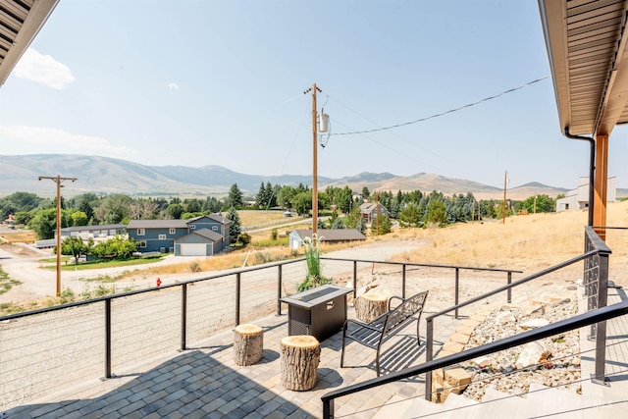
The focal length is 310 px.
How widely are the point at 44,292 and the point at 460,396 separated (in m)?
36.3

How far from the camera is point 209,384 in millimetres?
3160

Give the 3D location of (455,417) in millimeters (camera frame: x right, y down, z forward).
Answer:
(959, 1407, 2082)

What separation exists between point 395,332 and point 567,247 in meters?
13.4

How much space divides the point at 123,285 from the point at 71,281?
14.5 meters

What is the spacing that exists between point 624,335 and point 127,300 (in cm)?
1939

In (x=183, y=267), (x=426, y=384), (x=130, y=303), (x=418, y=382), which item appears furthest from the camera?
(x=183, y=267)

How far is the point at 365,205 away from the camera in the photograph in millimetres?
75562

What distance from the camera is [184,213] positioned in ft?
237

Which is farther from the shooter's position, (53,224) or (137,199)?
(137,199)

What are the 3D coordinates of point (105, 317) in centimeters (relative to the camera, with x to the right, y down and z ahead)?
(-216, 112, 319)

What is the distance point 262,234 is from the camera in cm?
5897

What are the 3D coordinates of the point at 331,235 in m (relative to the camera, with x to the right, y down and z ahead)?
(2.16, 3.21, 38.72)

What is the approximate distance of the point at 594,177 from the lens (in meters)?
5.52

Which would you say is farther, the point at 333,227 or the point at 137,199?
the point at 137,199

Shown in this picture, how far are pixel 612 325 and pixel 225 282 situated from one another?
17.6 metres

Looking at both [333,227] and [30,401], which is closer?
[30,401]

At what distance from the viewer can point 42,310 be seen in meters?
2.68

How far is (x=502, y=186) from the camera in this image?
3472 cm

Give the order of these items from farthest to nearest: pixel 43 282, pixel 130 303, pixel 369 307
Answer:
pixel 43 282, pixel 130 303, pixel 369 307

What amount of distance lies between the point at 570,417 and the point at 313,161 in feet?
29.3

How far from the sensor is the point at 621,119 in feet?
16.7

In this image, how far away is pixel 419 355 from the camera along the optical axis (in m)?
3.71
